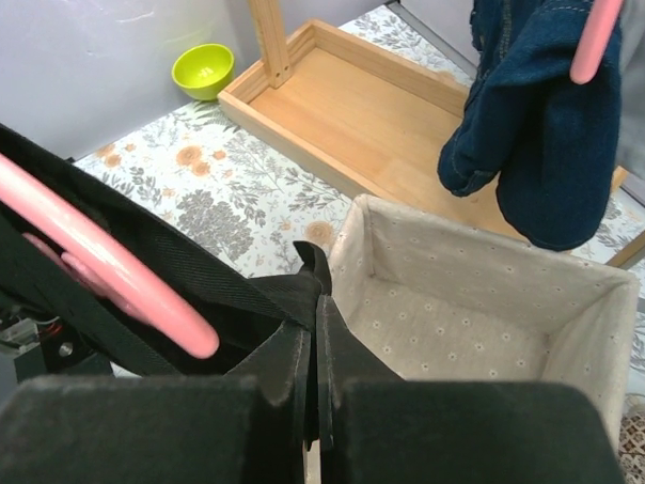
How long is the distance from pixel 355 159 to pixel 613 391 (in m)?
0.46

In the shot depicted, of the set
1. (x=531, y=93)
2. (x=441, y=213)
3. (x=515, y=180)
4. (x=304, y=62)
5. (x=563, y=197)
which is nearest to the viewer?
(x=531, y=93)

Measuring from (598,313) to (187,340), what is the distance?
365mm

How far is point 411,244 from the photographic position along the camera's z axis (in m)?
0.43

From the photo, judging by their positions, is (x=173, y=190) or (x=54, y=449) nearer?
(x=54, y=449)

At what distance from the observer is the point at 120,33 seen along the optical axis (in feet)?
2.23

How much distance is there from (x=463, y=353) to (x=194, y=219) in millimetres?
431

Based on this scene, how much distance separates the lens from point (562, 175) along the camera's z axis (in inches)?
10.48

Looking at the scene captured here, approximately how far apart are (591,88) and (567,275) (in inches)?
7.87

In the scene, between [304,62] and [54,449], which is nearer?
[54,449]

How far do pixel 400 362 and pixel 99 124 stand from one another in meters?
0.68

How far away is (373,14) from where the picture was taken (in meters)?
0.83

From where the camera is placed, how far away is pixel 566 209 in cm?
29.5

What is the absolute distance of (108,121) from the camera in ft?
2.56

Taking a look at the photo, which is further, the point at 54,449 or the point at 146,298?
the point at 146,298

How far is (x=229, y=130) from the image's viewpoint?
72.9 cm

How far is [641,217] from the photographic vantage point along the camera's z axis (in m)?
0.56

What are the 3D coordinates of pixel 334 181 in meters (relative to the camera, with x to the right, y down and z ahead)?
(0.018, -0.090, 0.625)

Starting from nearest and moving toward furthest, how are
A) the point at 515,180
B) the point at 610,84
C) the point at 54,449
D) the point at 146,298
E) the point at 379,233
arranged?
the point at 54,449 → the point at 146,298 → the point at 610,84 → the point at 515,180 → the point at 379,233

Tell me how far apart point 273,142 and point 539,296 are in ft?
1.48

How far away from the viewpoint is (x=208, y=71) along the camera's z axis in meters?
0.77

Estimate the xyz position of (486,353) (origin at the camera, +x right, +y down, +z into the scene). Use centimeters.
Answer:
(19.3, 13.1, 49.2)

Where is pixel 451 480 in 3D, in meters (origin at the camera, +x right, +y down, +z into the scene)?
(0.009, 0.017, 0.029)
